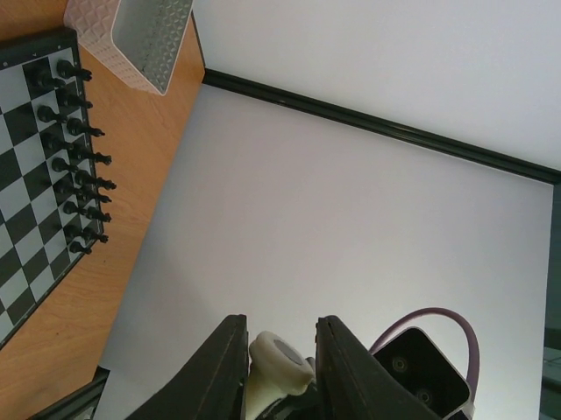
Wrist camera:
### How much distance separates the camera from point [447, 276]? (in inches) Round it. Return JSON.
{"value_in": 32}

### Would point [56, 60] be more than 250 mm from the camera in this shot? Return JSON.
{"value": true}

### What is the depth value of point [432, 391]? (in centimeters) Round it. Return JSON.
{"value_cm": 17}

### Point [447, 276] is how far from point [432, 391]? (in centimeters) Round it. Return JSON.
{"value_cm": 72}

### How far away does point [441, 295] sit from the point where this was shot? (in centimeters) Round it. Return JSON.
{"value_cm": 81}

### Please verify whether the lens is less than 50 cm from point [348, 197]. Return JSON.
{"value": false}

